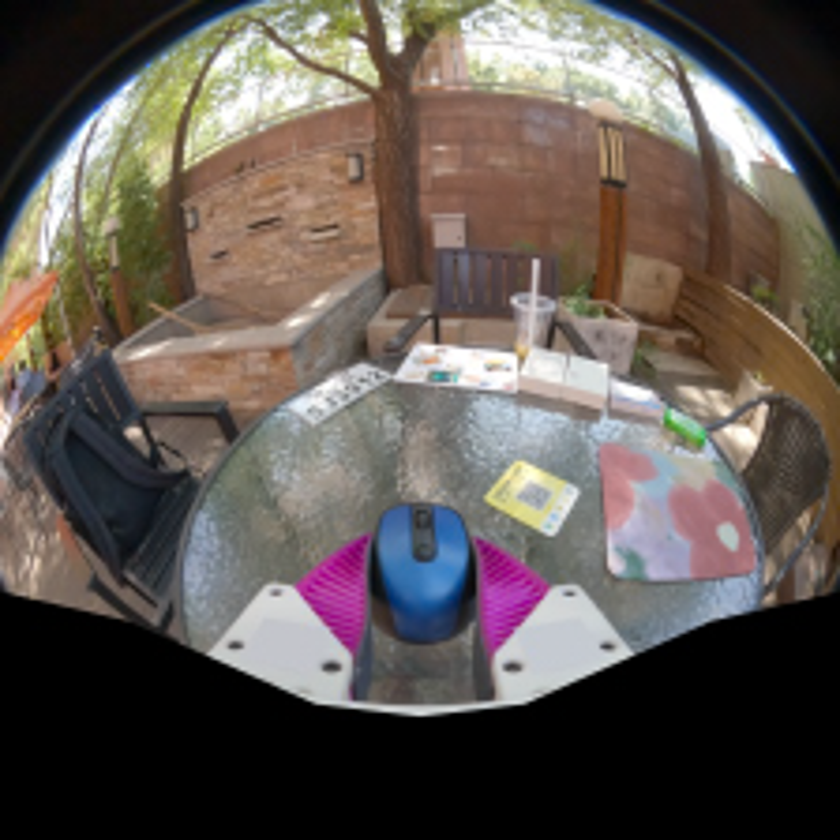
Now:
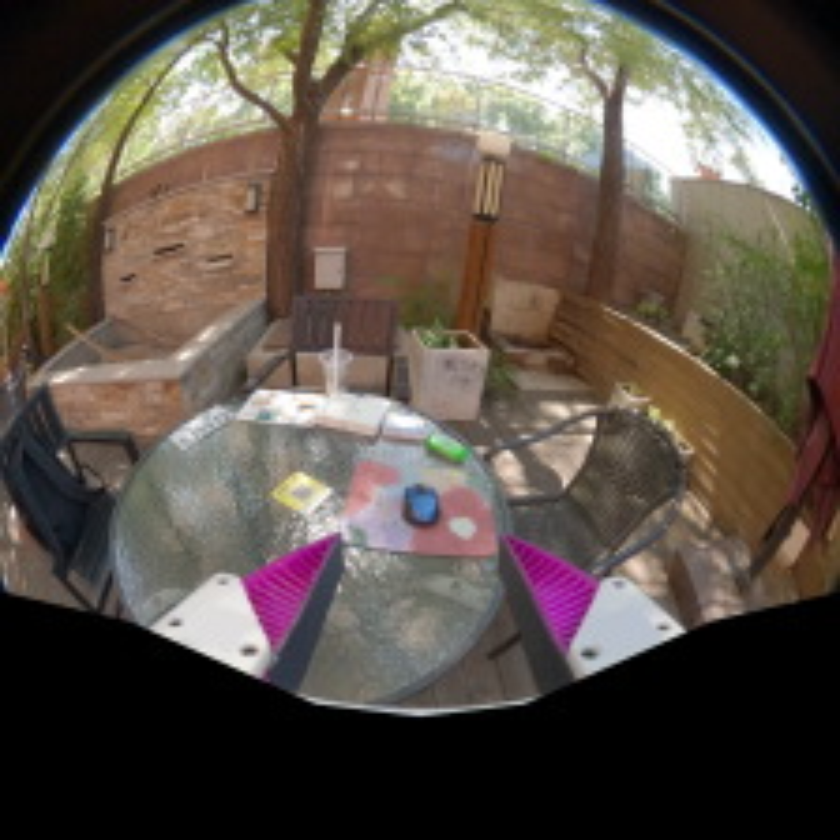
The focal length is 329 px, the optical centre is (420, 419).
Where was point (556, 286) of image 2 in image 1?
[679, 263]
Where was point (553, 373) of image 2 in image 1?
[682, 354]
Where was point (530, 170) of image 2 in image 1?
[636, 142]
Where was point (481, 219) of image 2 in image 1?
[610, 184]
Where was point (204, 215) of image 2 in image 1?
[301, 186]
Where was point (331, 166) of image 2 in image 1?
[435, 134]
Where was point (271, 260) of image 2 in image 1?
[385, 228]
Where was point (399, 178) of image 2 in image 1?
[509, 145]
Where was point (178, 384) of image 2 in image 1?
[288, 352]
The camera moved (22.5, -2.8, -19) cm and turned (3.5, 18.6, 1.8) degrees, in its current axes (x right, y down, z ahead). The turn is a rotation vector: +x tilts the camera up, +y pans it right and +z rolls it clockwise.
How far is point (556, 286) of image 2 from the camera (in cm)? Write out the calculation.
In image 1: (679, 263)
Lens distortion: too large to triangulate
Estimated depth ≈ 356.5 cm
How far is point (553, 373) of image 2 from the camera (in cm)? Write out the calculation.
In image 1: (682, 354)
Lens distortion: too large to triangulate
Estimated depth ≈ 322.1 cm
